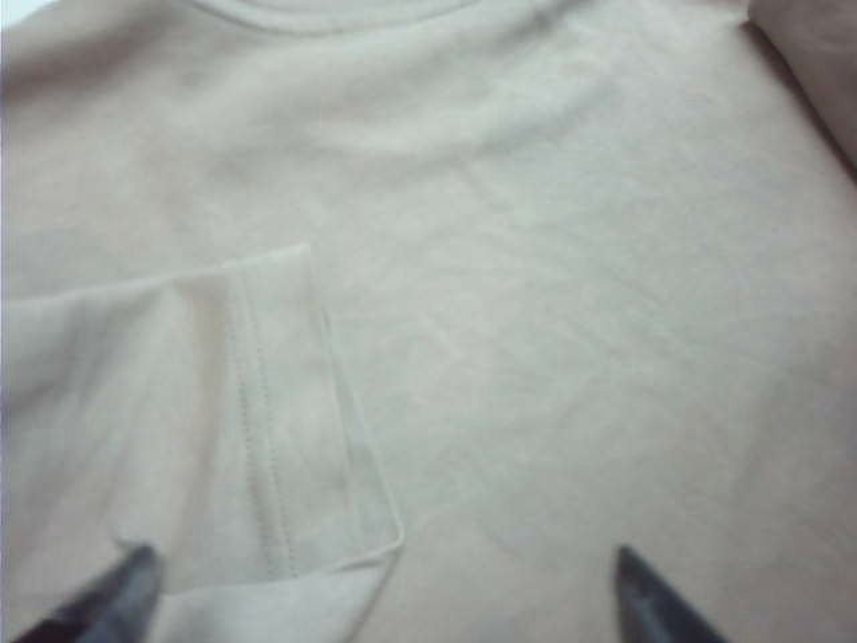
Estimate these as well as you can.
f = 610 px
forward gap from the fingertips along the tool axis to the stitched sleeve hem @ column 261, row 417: 6.9 cm.
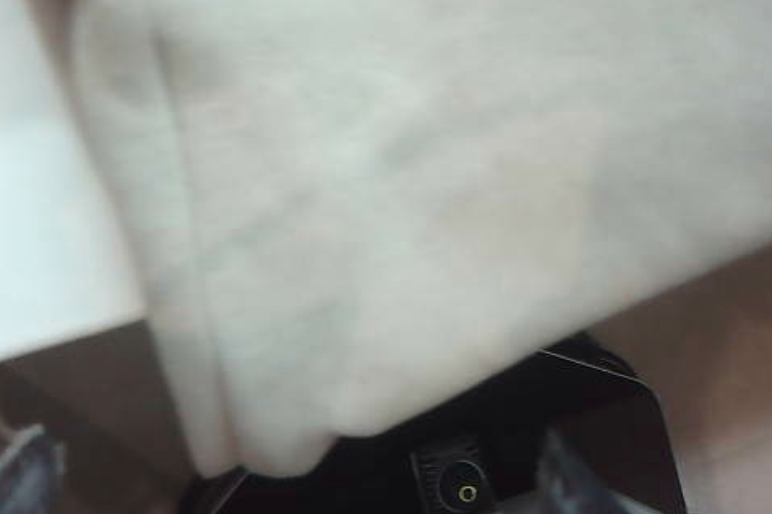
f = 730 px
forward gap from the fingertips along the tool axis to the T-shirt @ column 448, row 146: 6.4 cm.
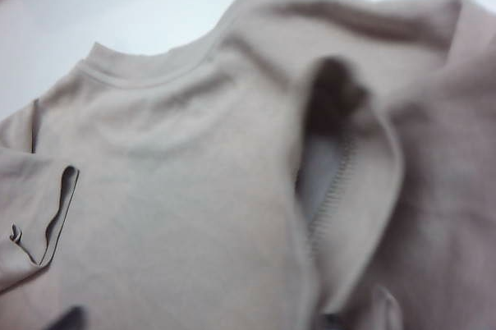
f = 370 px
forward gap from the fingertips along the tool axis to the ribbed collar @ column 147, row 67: 23.0 cm.
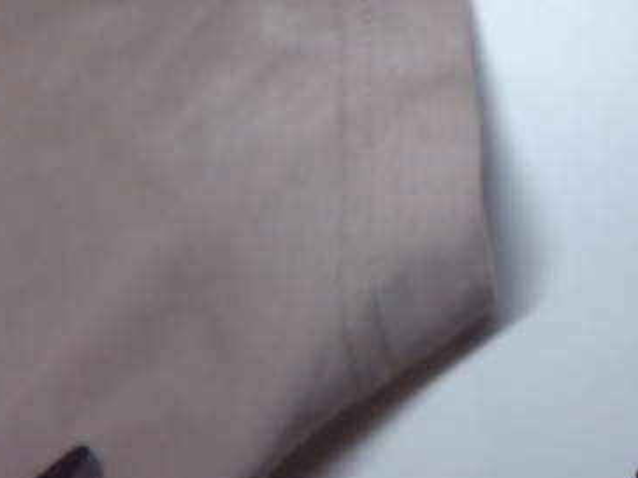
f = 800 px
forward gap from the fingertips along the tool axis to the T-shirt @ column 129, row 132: 9.3 cm.
